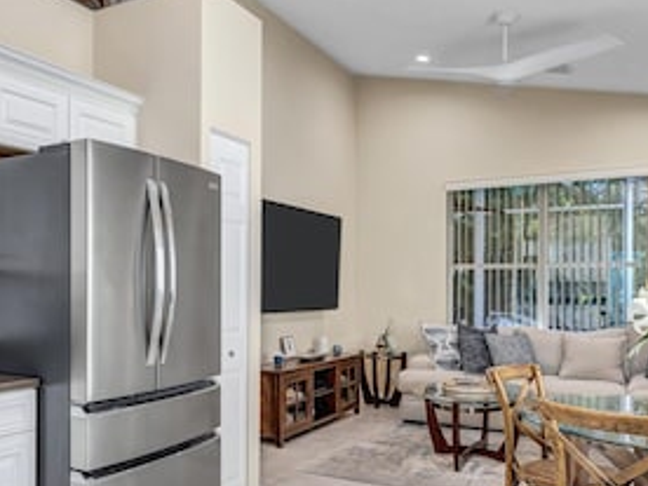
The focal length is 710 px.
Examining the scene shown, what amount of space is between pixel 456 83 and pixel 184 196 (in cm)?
515

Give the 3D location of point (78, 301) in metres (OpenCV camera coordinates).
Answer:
(-0.90, 0.21, 2.49)

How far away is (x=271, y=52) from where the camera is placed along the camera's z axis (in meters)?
5.97

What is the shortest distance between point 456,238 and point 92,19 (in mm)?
4763

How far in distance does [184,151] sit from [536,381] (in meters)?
2.12

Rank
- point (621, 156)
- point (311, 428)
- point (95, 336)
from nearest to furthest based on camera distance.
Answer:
point (95, 336) → point (311, 428) → point (621, 156)

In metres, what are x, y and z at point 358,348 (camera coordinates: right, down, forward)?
(0.33, 1.15, 7.75)

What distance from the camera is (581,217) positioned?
291 inches

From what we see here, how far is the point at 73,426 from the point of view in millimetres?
2486

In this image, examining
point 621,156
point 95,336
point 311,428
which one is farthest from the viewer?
point 621,156

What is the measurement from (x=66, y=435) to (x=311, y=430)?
370 cm

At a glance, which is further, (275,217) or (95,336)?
(275,217)

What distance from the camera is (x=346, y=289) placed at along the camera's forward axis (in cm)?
761

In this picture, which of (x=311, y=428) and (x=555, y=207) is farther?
(x=555, y=207)

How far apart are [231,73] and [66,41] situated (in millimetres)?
896

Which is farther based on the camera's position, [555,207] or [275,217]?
[555,207]

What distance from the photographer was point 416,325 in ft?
25.1

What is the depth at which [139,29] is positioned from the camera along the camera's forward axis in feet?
12.4

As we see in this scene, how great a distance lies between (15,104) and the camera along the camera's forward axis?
291 cm

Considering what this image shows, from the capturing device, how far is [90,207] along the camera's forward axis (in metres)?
2.52

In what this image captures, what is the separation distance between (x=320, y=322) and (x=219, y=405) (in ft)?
12.0

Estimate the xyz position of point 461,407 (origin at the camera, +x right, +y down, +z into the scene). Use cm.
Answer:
(101, 126, 552)

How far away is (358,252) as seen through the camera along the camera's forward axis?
7.93 metres
